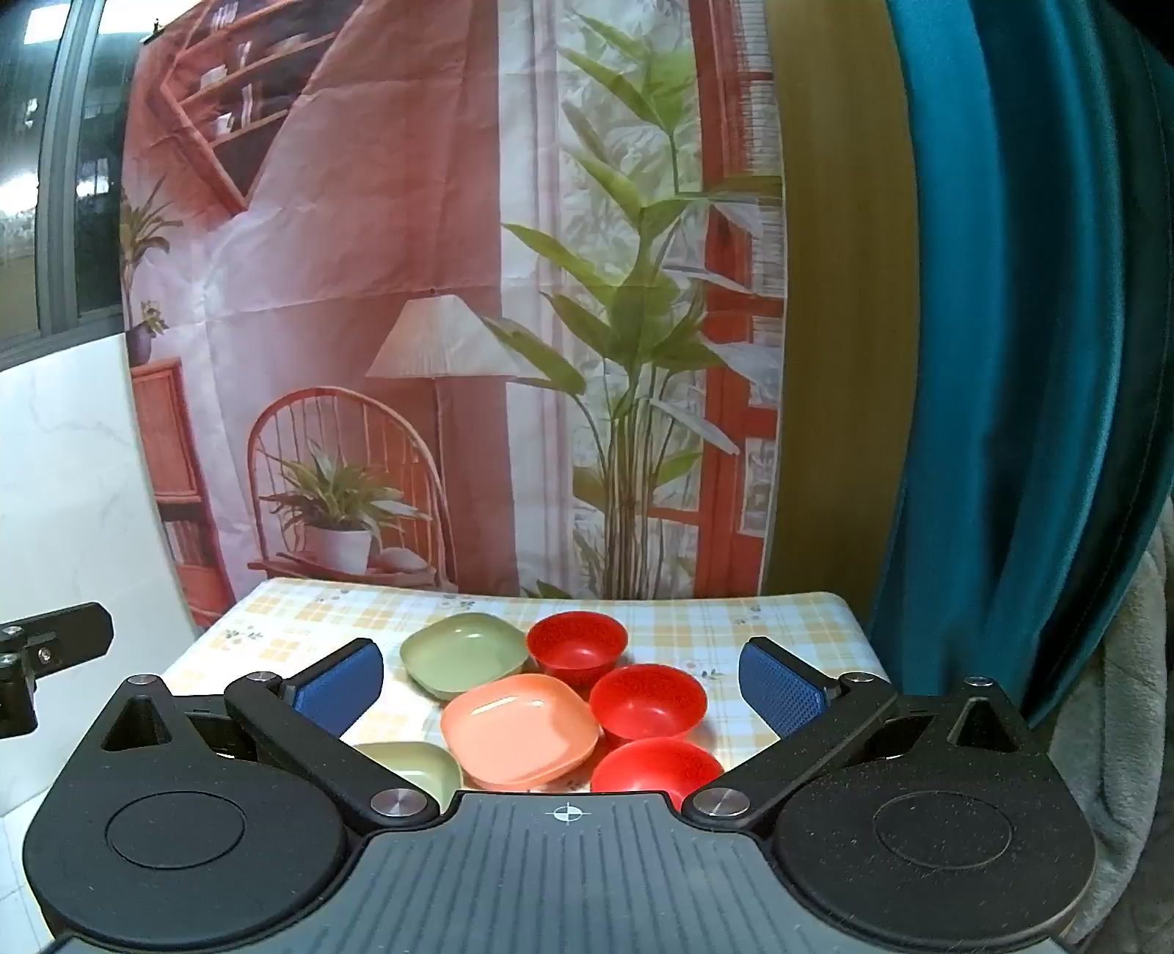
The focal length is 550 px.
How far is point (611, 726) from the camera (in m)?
0.520
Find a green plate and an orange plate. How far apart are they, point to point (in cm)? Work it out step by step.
Green plate: pixel (467, 650), depth: about 67.1 cm
Orange plate: pixel (515, 733), depth: about 53.2 cm
Offset in the image plane: about 8.9 cm
Depth offset = 67.1 - 53.2 = 13.9 cm
Distance = sqrt(offset in the image plane^2 + depth offset^2) = sqrt(8.9^2 + 13.9^2) = 16.5 cm
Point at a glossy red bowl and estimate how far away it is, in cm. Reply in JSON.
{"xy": [650, 700], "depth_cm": 54.8}
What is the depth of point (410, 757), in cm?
48.3
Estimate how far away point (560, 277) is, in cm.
68.7
